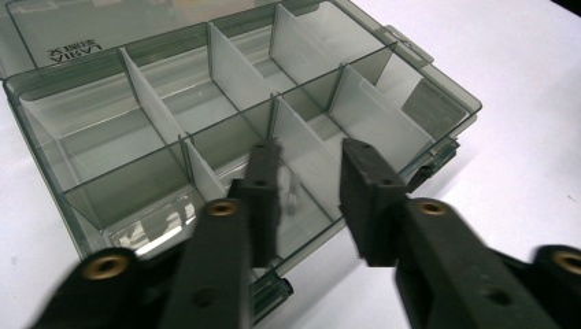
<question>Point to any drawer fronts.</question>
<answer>I can't spot any drawer fronts.</answer>
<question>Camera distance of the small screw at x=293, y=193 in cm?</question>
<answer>about 16.0 centimetres</answer>
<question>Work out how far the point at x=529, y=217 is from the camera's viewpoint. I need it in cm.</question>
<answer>about 18.0 centimetres</answer>
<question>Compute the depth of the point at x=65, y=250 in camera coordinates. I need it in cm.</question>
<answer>about 12.9 centimetres</answer>
